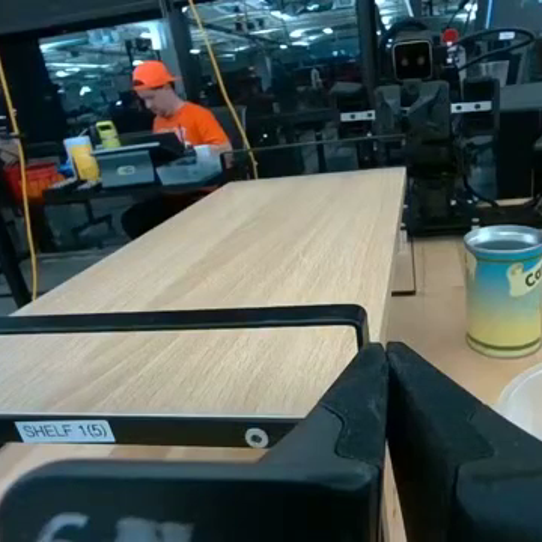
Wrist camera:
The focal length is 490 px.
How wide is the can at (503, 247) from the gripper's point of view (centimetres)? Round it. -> 6 centimetres
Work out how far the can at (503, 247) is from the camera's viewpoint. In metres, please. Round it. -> 0.40 metres
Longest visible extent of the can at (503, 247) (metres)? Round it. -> 0.11 metres
